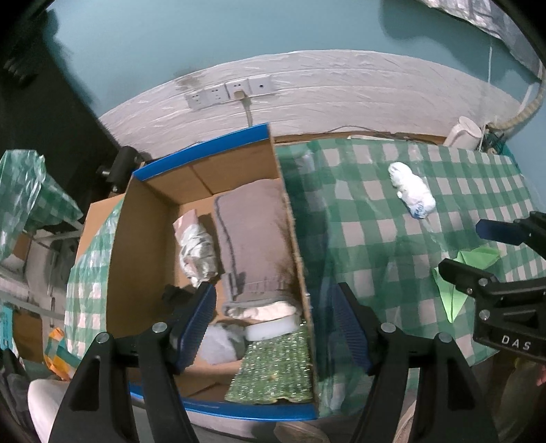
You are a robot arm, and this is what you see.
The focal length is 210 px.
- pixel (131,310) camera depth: 212 mm
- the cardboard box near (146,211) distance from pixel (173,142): 737 mm
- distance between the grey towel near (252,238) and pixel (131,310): 187 mm
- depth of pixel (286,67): 573 mm
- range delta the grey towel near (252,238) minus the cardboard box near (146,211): -38 mm
